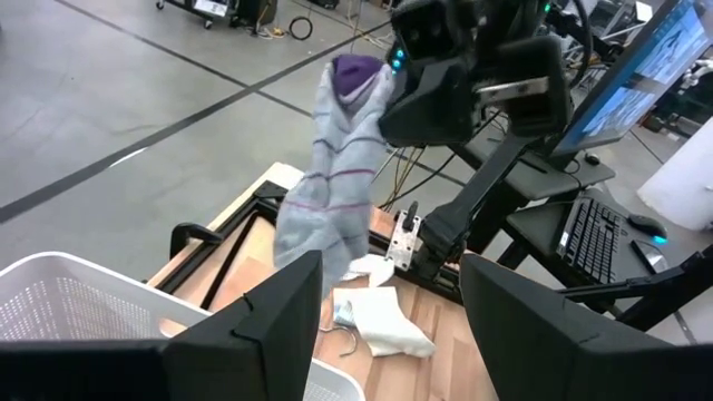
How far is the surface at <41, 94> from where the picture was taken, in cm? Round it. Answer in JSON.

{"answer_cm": 213}

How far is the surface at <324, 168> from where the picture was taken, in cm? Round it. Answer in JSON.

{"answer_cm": 25}

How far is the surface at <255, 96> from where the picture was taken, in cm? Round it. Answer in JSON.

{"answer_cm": 295}

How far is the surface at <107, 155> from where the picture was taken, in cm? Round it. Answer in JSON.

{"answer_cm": 191}

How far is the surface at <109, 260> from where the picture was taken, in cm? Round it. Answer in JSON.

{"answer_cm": 146}

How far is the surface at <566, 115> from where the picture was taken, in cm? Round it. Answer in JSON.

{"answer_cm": 26}

